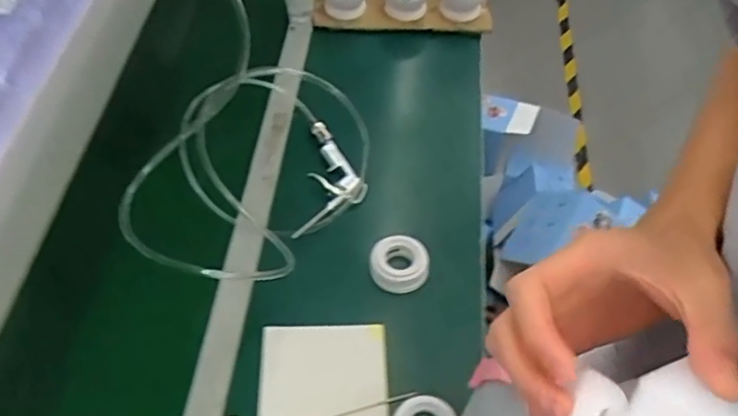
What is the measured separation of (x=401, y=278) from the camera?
80.0cm

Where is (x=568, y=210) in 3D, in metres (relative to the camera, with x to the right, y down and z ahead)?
(0.283, 0.004, 0.887)

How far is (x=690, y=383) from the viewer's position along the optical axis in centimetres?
24.6

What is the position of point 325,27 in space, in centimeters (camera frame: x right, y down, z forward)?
(-8.0, -32.6, 114.0)

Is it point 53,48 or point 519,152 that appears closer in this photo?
point 53,48

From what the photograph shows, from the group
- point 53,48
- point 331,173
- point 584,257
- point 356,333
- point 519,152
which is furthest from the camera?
point 519,152

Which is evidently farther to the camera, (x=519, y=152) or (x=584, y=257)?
(x=519, y=152)

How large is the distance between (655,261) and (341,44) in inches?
36.00

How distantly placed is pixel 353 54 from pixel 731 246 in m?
0.894

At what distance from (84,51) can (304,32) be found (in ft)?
2.519

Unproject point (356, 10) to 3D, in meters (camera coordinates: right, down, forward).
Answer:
(-0.022, -0.347, 1.112)

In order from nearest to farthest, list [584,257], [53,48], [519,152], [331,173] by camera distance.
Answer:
[584,257]
[53,48]
[331,173]
[519,152]

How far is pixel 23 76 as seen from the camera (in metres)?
0.363

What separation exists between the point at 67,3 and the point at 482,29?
831mm

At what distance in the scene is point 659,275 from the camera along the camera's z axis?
0.940 feet

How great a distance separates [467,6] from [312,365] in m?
0.698

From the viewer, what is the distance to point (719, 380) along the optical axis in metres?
0.246

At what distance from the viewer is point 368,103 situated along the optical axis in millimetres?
1181

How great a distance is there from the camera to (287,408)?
0.710 meters

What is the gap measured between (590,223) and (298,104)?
483 millimetres

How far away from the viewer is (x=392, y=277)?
0.802 meters

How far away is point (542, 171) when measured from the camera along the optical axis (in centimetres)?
112.8
